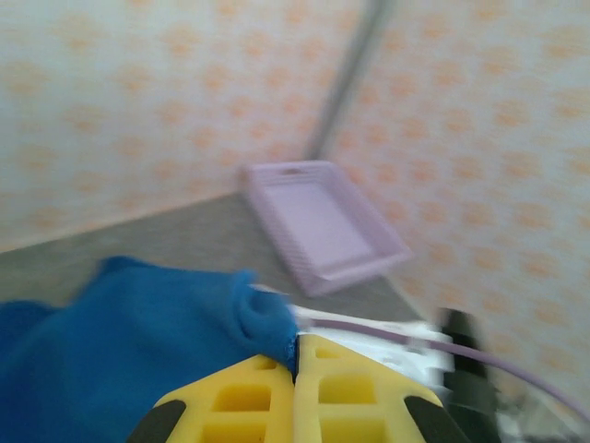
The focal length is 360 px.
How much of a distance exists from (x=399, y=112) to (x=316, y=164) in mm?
246

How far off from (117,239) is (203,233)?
16.3 cm

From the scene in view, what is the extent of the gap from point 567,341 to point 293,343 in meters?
0.782

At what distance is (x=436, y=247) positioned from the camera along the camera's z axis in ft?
2.633

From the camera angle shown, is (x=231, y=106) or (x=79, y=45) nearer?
(x=79, y=45)

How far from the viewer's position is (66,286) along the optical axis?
0.580 metres

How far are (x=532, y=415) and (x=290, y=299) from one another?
513 millimetres

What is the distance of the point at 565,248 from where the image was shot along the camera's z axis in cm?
62.1

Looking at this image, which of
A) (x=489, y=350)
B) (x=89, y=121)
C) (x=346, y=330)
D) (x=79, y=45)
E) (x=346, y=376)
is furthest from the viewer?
(x=489, y=350)

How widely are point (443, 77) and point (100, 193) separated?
68.3 cm

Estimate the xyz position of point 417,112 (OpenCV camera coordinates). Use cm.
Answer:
(26.6, -23.1, 75.8)

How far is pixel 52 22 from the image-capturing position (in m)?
0.440

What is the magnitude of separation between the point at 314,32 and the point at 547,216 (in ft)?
1.792

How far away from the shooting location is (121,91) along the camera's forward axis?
551mm

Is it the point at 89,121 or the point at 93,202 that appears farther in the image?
the point at 93,202

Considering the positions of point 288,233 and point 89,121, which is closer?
point 89,121

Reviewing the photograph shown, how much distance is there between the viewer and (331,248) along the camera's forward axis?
0.839 m

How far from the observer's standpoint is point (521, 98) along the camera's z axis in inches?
24.09

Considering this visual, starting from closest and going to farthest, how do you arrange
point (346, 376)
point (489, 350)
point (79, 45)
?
point (346, 376), point (79, 45), point (489, 350)

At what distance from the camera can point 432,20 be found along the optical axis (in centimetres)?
68.5

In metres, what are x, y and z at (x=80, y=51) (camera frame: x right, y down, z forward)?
(-0.280, -0.228, 0.479)

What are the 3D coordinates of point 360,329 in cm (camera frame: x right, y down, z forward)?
(6.2, 9.5, 32.0)

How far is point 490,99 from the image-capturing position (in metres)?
0.647
